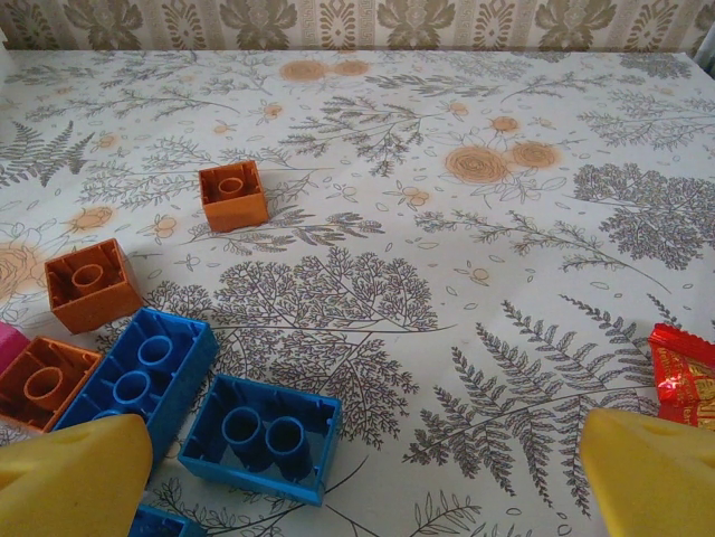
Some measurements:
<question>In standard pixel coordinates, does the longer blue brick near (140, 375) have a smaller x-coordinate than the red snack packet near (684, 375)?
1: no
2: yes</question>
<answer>2</answer>
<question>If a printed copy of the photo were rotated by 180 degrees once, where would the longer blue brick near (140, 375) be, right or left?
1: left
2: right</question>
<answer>2</answer>
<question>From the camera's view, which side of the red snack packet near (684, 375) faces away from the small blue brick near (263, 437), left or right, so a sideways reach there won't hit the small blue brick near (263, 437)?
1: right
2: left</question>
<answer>1</answer>
